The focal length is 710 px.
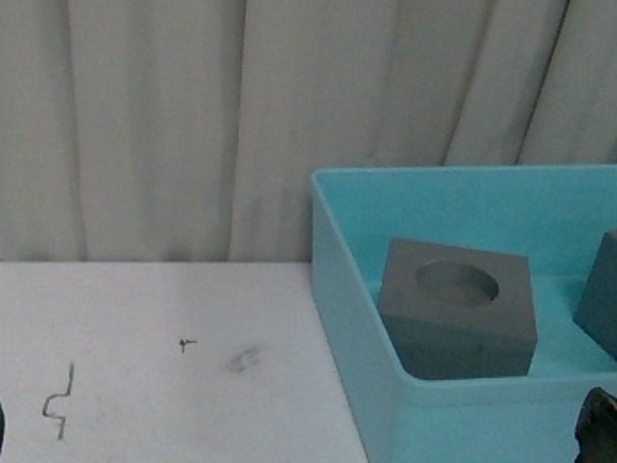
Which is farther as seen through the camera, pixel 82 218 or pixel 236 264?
pixel 236 264

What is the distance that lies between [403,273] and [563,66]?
21.3 centimetres

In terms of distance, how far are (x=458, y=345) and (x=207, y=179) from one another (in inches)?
9.51

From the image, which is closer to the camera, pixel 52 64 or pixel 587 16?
pixel 52 64

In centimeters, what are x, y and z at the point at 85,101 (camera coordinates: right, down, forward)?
(-16.1, -9.4, 49.7)

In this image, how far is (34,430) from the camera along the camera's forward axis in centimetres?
42.4

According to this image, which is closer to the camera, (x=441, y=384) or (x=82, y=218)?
(x=441, y=384)

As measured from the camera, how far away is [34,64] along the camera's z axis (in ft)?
1.592

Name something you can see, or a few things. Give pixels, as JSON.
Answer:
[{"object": "box", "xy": [495, 432]}]

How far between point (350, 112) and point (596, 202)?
0.217 m

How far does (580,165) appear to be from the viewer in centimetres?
58.4

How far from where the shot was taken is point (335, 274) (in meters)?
0.479

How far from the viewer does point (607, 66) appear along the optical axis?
551 mm

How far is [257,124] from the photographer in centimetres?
52.5

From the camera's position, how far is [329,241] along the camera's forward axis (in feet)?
1.607

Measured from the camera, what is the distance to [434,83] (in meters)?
0.547

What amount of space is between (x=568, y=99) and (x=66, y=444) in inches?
17.19

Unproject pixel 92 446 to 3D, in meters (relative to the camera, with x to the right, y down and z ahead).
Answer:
(-0.132, 0.133, 0.418)
